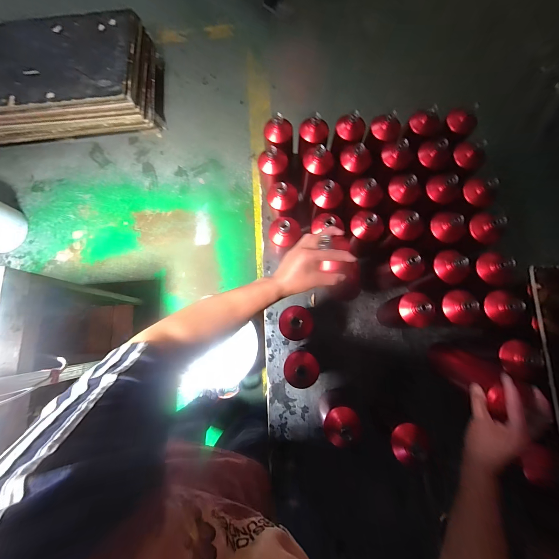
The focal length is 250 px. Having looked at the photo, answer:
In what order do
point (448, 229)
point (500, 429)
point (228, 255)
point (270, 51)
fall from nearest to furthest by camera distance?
point (500, 429), point (448, 229), point (228, 255), point (270, 51)

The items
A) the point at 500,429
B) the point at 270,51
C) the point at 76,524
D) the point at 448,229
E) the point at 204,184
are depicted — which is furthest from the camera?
the point at 270,51

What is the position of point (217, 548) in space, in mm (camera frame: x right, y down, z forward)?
(-52, 223, 208)

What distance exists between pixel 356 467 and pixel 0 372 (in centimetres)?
93.0

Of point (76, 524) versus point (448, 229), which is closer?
point (76, 524)

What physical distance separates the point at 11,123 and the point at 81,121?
16.52 inches

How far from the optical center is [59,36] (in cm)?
138.5

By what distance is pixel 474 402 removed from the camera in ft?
1.350

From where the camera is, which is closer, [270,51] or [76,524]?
[76,524]

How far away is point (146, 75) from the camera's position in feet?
4.672

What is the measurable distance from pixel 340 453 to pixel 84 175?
1.889 meters

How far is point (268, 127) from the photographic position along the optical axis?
673mm

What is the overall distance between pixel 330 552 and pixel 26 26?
2692 millimetres

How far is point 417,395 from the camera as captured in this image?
2.125 ft

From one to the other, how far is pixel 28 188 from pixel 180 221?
0.961 metres

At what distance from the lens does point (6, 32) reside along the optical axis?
4.518ft

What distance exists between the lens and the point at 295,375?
1.733 ft

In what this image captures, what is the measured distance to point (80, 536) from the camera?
12.3cm

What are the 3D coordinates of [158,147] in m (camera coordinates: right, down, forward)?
(-0.730, -0.796, 1.512)

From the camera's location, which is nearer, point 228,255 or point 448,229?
point 448,229

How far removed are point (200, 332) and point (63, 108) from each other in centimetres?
170.8

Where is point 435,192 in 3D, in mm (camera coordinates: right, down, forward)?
(387, -217, 621)

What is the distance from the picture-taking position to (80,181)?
146.4 cm
